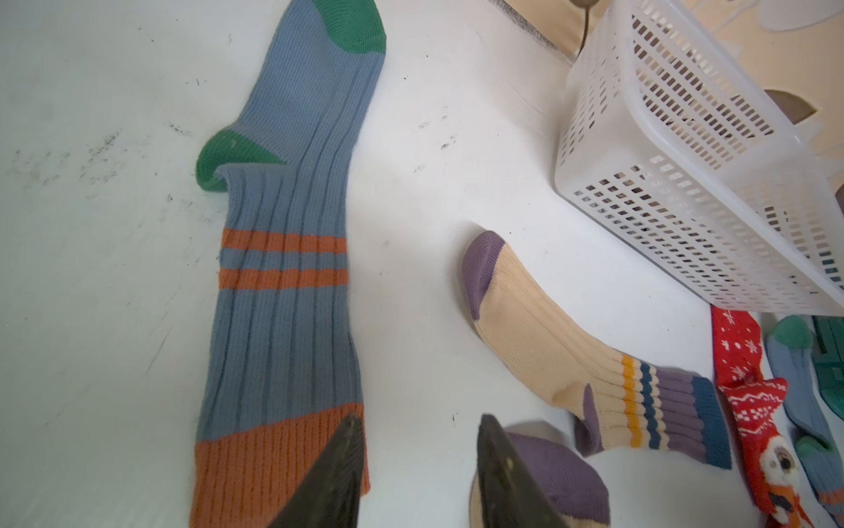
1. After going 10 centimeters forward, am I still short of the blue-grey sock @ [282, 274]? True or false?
False
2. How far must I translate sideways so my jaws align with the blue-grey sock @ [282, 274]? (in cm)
Left: 7.7 centimeters
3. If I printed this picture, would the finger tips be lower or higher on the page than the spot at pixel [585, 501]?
Higher
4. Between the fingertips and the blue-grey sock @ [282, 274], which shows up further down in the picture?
The fingertips
